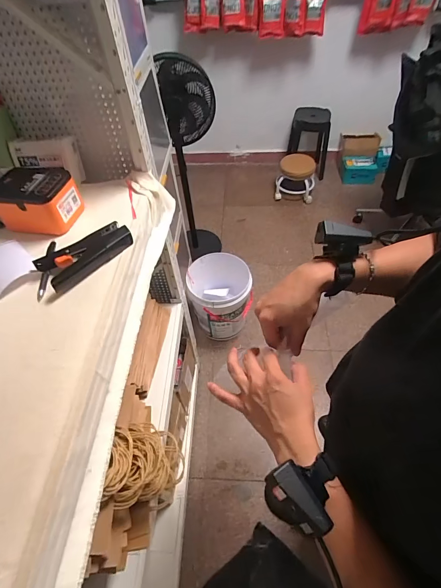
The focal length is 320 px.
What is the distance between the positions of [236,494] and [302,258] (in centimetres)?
143.6

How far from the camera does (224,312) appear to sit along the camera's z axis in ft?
4.925

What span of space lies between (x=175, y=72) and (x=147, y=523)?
1519 millimetres

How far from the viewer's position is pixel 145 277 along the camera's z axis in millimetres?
678

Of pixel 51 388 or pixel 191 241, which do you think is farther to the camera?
pixel 191 241

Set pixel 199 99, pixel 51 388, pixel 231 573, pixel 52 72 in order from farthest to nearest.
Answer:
pixel 199 99, pixel 231 573, pixel 52 72, pixel 51 388

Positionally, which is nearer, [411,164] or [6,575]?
[6,575]

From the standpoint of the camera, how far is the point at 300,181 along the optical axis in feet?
8.268

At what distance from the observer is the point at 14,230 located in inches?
26.89

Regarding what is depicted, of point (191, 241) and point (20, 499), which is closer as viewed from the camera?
point (20, 499)

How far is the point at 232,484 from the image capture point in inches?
51.07

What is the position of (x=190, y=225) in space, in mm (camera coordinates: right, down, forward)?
(-204, -463, 2163)

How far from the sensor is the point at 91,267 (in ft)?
1.918

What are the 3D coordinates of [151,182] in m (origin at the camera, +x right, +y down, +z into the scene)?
(-0.162, -0.262, 0.754)

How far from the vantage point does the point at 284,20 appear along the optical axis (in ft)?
6.574

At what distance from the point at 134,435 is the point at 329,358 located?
49.61 inches

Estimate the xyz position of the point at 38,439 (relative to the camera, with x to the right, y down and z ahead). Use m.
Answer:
(-0.233, 0.186, 0.409)

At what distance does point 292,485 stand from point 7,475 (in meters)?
0.337

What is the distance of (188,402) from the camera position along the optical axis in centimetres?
138.9

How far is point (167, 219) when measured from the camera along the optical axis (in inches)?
31.84

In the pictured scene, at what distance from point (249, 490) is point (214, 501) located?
0.147 m

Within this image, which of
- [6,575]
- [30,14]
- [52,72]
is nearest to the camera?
[6,575]

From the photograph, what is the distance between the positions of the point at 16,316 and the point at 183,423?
87.7cm
